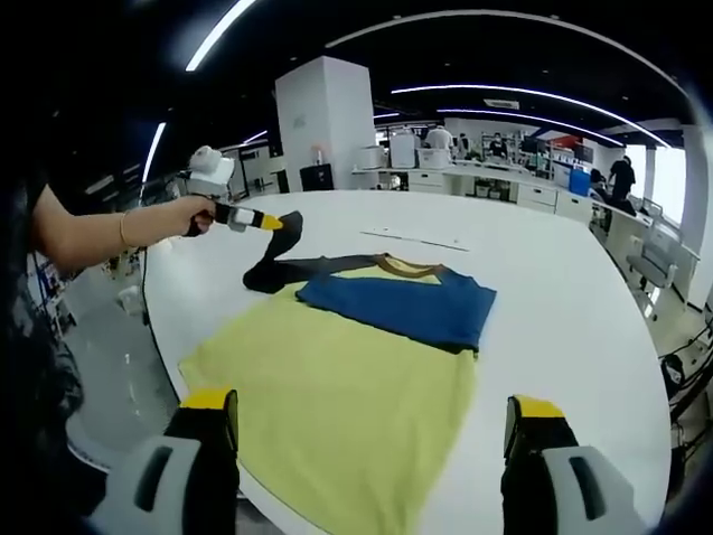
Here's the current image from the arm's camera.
Query: Work out how far the point at (x=462, y=366) is from the camera's viewpoint. Give it in meters. Roughly is fine. Number only.
Result: 0.2
Query: In this image, which is closer: the point at (x=524, y=148) or the garment seen at (x=345, y=379)?
Result: garment seen at (x=345, y=379)
Query: What is the depth value of the point at (x=447, y=161) in meters? Roughly is fine. Number only.
Result: 2.3
Query: Which of these two is further from the camera: the point at (x=245, y=420), the point at (x=289, y=137)?
Result: point at (x=289, y=137)
Query: Depth estimate for the point at (x=328, y=177), please. Give it in meters. Roughly is fine. Number only.
Result: 2.8
Query: Report the depth value at the point at (x=320, y=122). Give it in meters. Roughly is fine. Number only.
Result: 2.6
Query: Kindly provide the distance between the point at (x=328, y=177) and the garment seen at (x=345, y=379). Give it in meters. Roughly is fine. Number only.
Result: 2.8
